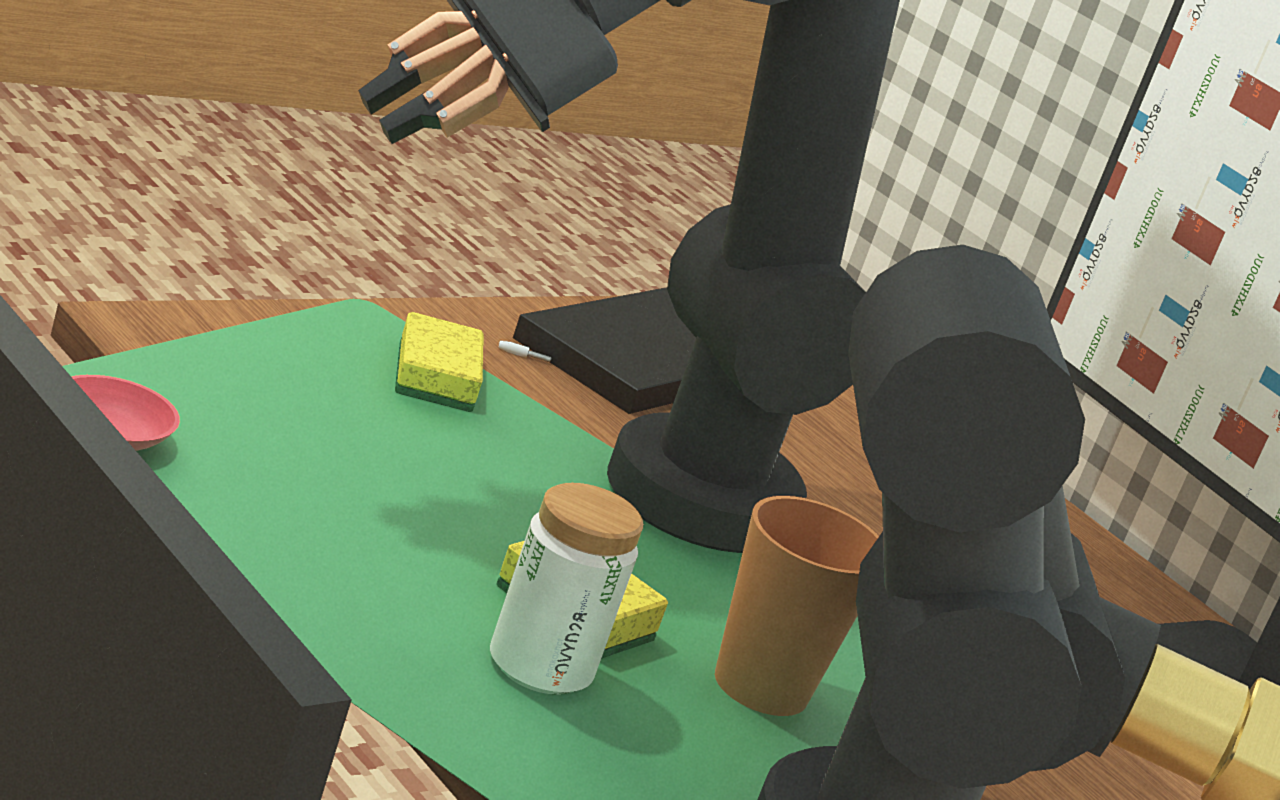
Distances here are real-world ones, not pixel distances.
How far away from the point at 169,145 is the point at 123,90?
0.226m

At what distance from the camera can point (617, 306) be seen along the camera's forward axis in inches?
74.55

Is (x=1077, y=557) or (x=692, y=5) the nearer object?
(x=1077, y=557)

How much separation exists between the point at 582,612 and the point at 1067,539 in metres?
0.274

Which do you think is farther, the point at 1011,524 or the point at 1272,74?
the point at 1272,74

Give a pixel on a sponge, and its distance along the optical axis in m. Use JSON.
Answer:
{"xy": [440, 362], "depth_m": 1.687}

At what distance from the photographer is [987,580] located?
1215 millimetres

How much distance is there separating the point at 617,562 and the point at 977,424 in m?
0.278

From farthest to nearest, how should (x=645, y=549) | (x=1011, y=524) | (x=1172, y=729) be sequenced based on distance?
(x=645, y=549), (x=1172, y=729), (x=1011, y=524)

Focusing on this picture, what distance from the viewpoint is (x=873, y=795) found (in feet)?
4.183

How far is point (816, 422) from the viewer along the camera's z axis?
6.123 feet

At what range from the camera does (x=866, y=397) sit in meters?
1.165

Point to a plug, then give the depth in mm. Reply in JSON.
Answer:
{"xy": [521, 351], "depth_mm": 1801}

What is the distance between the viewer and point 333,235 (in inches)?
163.29

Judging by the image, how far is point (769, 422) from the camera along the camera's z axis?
161.5 cm

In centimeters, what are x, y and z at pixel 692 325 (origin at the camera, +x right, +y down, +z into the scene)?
(3.5, -5.0, 162.3)

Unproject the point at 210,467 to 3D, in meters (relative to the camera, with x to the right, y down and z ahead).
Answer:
(-0.266, 0.042, 1.509)

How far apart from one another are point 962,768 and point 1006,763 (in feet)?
0.073

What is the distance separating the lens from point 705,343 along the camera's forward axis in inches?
63.35
